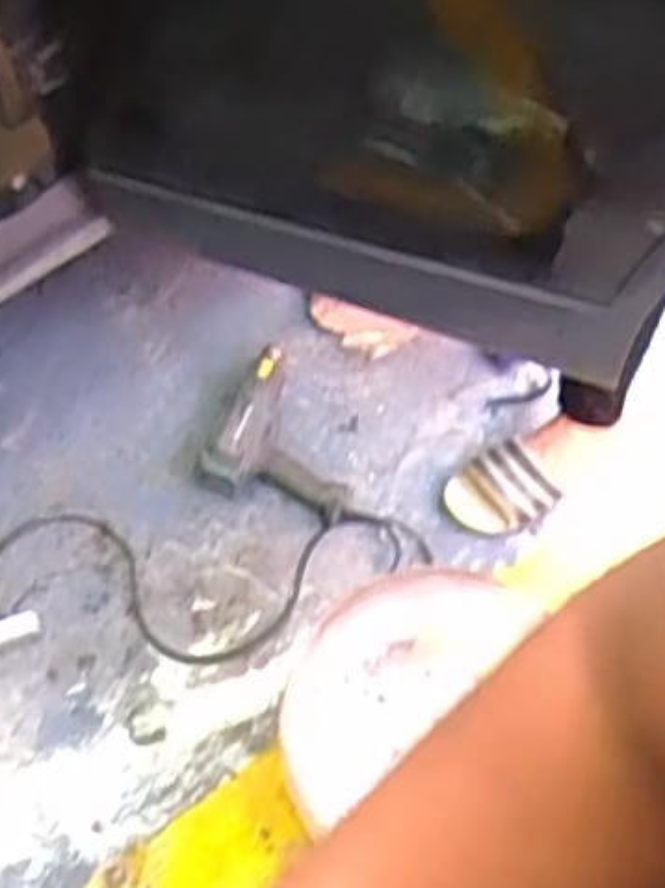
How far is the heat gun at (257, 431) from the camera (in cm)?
155.4
